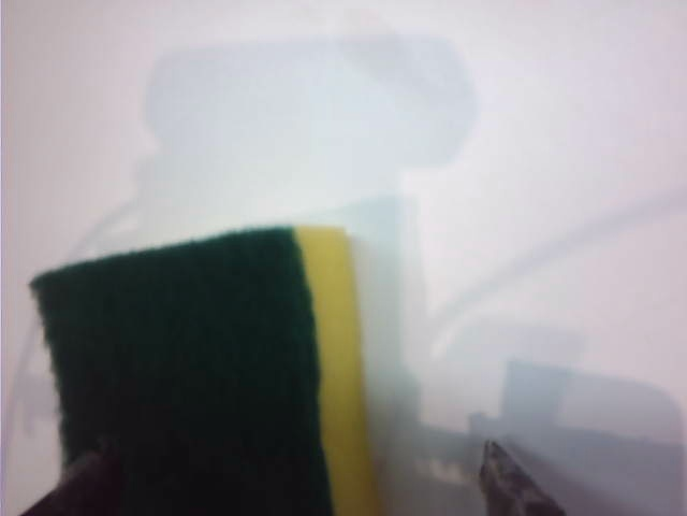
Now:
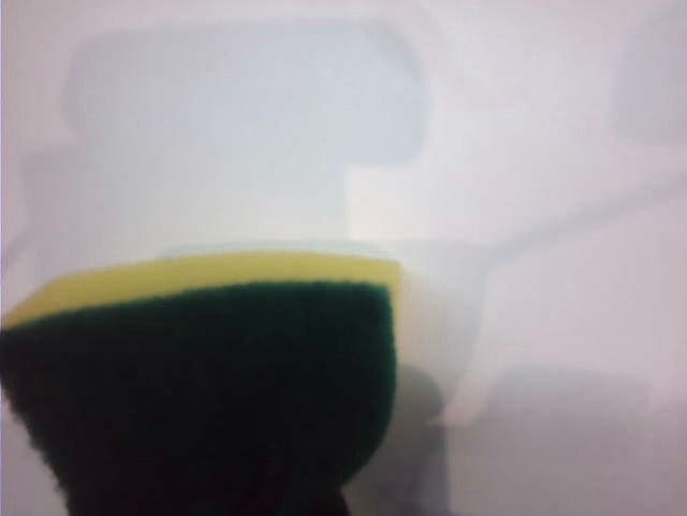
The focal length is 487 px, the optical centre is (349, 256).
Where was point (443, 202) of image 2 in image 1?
[441, 190]
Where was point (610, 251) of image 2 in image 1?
[586, 230]
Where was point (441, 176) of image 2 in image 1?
[439, 168]
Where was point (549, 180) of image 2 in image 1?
[531, 168]
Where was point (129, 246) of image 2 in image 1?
[184, 233]
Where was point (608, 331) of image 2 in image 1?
[585, 301]
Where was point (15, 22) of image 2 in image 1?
[94, 49]
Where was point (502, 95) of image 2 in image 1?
[491, 96]
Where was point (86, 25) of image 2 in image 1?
[151, 51]
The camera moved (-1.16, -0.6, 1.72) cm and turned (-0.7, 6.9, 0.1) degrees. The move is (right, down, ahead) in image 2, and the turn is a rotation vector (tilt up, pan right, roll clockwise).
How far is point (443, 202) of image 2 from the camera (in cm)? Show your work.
Match in image 1: (441, 190)
Lens distortion: small
With the camera's turn undone = (441, 190) rotated by (0.7, -6.9, -0.1) degrees = (381, 185)
Disparity in x = 381 − 443 = -62 px
Pixels from centre = 381 − 349 = 32 px
Depth = (focal length × move right − pixels from centre × move ahead) ÷ disparity = (487 × (-1.16) − 32 × 1.72) ÷ (-62) = (-564.92 − 55.04) ÷ (-62) = -619.96 ÷ (-62) = 10.0 cm
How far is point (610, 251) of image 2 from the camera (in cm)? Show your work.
Match in image 1: (586, 230)
Lens distortion: small
With the camera's turn undone = (586, 230) rotated by (0.7, -6.9, -0.1) degrees = (517, 225)
Disparity in x = 517 − 610 = -93 px
Pixels from centre = 517 − 349 = 168 px
Depth = (focal length × move right − pixels from centre × move ahead) ÷ disparity = (487 × (-1.16) − 168 × 1.72) ÷ (-93) = (-564.92 − 288.96) ÷ (-93) = -853.88 ÷ (-93) = 9.2 cm
